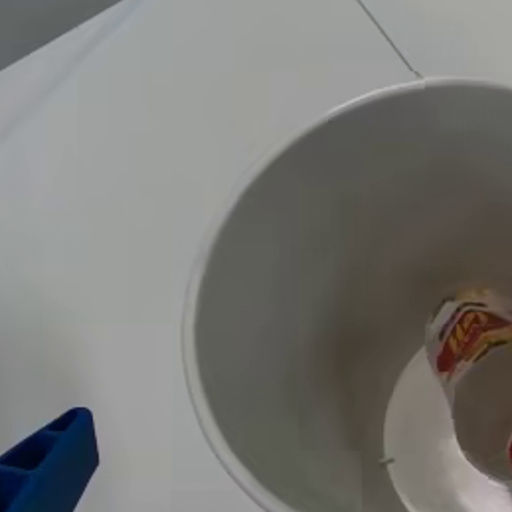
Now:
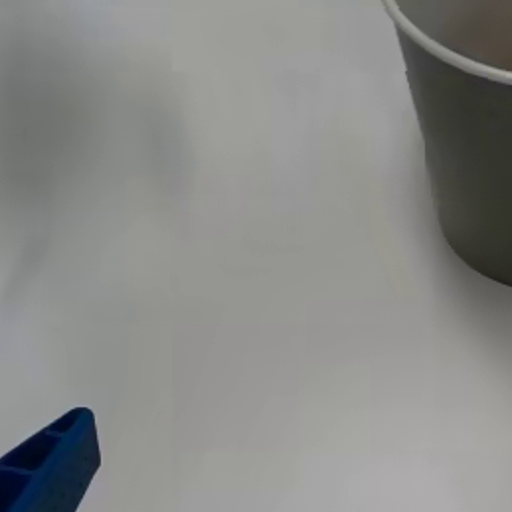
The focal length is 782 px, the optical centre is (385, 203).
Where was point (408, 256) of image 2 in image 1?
out of view
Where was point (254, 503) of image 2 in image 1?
out of view
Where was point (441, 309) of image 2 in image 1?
out of view
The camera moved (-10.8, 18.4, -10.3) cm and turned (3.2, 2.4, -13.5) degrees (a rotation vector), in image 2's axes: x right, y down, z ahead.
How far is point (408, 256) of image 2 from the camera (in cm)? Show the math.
Match in image 1: out of view, so can't triangulate
Estimated depth ≈ 57.2 cm
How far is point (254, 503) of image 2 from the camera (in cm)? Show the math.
Match in image 1: out of view, so can't triangulate
Estimated depth ≈ 47.1 cm
